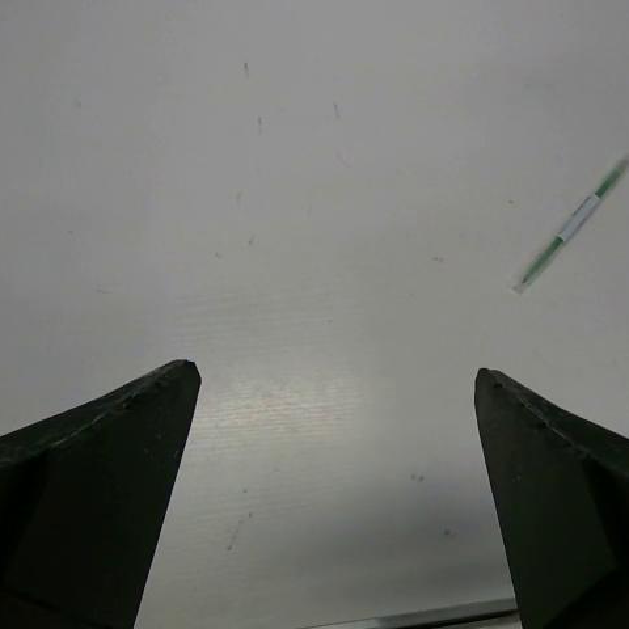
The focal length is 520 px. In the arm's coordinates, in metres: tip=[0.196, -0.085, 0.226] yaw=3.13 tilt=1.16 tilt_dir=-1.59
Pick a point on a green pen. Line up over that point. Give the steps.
Green pen: at (591, 203)
Spot straight below the gripper: (336, 429)
Error right in the image ≈ 0.196 m
Error up in the image ≈ 0.176 m
Image right, in the arm's axes = (cos(yaw), sin(yaw)) = (cos(3.13), sin(3.13)) = (-1.000, 0.012)
Image up, in the arm's axes = (-sin(yaw), cos(yaw)) = (-0.012, -1.000)
Move = error right × image right + error up × image up = 0.196 × (-1.000, 0.012) + 0.176 × (-0.012, -1.000) = (-0.198, -0.174) m
Target = tip + move = (0.196, -0.085) + (-0.198, -0.174) = (-0.002, -0.259) m
Distance to move = √((-0.198)² + (-0.174)²) = 0.264 m
Already lined up (within 0.02 m)? 0.264 ≥ 0.02, so no
